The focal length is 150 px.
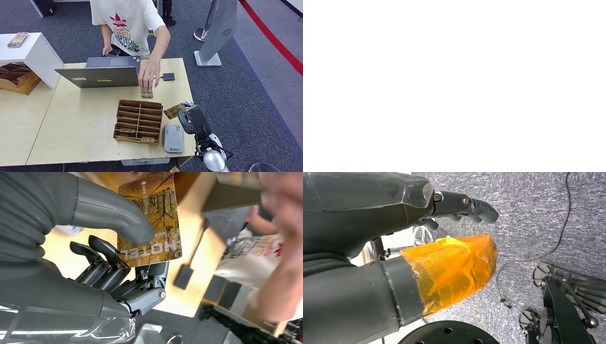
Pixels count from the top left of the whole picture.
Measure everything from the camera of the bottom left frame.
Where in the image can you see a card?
(152, 222)

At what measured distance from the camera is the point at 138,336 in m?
1.449

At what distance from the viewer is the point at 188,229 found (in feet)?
1.404

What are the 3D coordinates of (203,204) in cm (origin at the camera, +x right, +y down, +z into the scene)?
(14.6, -15.5, 43.0)

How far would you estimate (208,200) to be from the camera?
427 millimetres

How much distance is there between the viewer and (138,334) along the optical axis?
1.454 meters

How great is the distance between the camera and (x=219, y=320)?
1.897 m

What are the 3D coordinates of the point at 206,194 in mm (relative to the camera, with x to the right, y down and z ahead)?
(155, -183, 424)

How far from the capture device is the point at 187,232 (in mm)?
429

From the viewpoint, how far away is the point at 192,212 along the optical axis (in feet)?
1.369

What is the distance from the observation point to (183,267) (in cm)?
45.5
